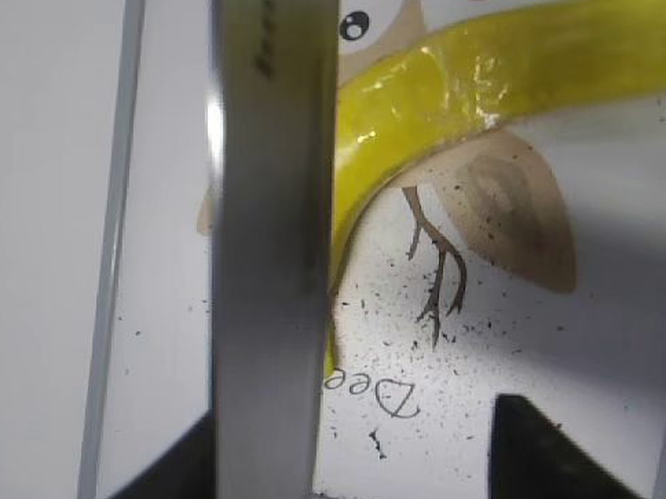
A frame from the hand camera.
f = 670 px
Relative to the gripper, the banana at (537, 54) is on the right.
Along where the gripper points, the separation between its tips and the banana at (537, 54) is 4.2 in.
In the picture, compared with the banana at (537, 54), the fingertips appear lower.
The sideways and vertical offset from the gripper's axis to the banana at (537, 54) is 1.9 in right and 2.4 in up.
